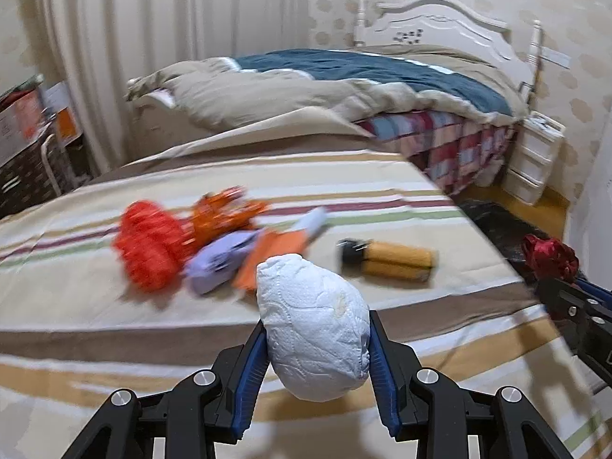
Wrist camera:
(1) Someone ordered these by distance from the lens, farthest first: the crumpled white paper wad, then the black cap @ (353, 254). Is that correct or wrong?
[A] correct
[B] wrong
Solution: B
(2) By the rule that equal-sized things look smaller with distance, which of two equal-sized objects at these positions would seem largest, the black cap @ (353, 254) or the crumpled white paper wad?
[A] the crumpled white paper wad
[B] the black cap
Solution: A
